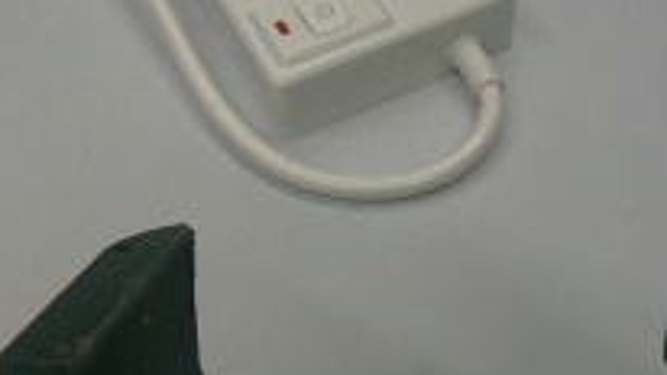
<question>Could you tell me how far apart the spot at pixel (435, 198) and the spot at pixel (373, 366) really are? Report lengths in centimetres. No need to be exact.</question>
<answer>Just about 6 centimetres.</answer>
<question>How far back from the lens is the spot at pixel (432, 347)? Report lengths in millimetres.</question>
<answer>I'd say 181 millimetres.</answer>
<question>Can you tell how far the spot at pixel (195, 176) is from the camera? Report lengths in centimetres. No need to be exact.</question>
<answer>Estimated at 22 centimetres.</answer>
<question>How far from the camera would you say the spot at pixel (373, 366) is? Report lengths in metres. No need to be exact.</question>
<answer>I'd estimate 0.18 metres.</answer>
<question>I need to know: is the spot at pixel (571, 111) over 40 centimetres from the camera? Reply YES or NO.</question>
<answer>NO</answer>
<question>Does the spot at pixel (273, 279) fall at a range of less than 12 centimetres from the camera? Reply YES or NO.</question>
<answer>NO</answer>
